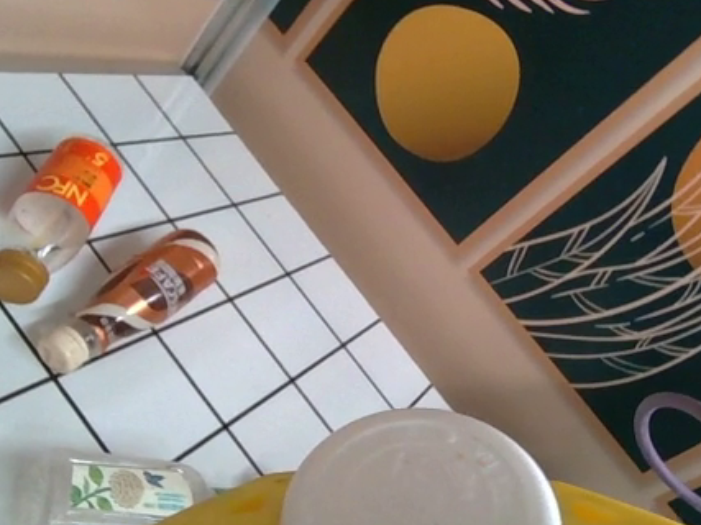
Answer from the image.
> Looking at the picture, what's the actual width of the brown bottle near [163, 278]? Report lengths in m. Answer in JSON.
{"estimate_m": 0.048}
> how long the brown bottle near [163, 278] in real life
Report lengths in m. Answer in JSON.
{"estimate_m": 0.164}
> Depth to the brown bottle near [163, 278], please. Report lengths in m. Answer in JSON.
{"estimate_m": 0.517}
